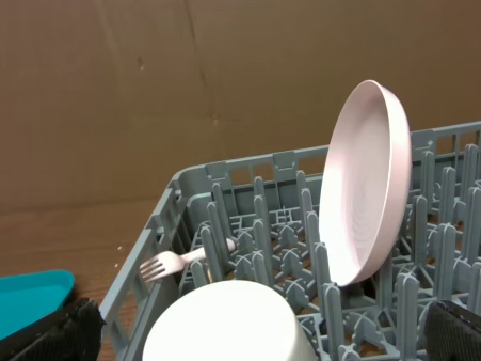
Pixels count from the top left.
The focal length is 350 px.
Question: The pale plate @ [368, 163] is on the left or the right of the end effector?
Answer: Right.

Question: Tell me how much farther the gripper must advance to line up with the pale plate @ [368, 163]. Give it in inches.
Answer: 9.7 in.

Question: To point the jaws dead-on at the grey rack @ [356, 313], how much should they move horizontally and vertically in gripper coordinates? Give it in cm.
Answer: Right by 7.9 cm; down by 14.4 cm.

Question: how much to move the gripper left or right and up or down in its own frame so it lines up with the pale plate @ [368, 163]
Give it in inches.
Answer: Right by 4.0 in; down by 1.8 in.

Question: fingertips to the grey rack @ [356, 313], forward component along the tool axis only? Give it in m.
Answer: 0.151 m.

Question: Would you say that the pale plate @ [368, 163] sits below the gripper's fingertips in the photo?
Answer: No.

